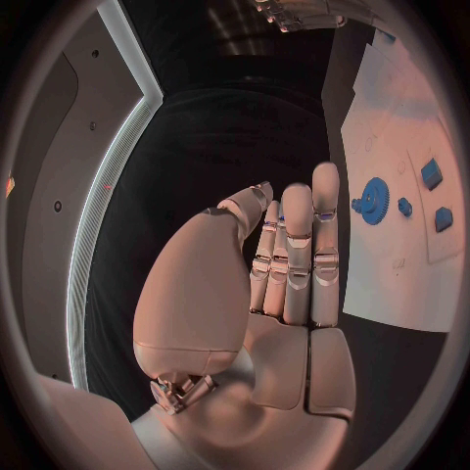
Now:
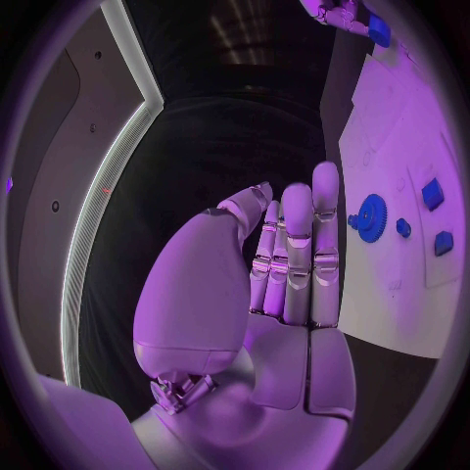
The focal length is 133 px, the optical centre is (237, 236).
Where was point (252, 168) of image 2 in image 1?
[254, 158]
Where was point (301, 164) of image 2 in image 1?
[303, 154]
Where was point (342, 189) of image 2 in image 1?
[344, 176]
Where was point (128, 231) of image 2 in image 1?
[132, 226]
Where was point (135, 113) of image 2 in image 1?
[135, 109]
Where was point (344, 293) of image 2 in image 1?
[349, 276]
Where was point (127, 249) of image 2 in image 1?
[131, 244]
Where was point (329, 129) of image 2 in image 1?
[331, 118]
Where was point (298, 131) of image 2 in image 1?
[299, 121]
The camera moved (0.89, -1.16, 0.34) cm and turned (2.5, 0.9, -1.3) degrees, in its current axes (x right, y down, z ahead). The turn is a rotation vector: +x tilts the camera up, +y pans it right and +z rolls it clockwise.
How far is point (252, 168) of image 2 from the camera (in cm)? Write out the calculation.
Match in image 1: (254, 158)
Lens distortion: too large to triangulate
Depth by eye: about 66.8 cm
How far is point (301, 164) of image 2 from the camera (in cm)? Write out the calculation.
Match in image 1: (303, 154)
Lens distortion: too large to triangulate
Depth by eye: about 61.8 cm
